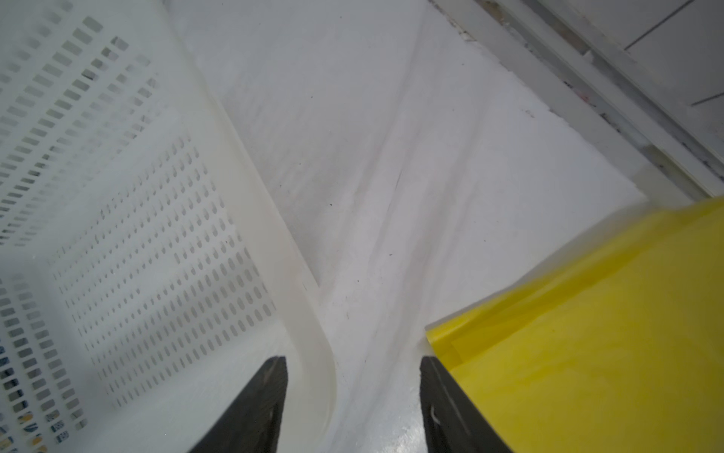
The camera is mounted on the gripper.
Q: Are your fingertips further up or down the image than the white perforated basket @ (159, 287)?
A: down
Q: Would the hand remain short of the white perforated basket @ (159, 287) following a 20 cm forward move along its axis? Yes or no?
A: no
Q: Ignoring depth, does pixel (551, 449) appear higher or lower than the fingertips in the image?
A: lower
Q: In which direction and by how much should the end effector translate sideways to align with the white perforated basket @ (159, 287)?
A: left 18.5 cm
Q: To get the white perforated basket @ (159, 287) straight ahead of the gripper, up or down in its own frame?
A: down
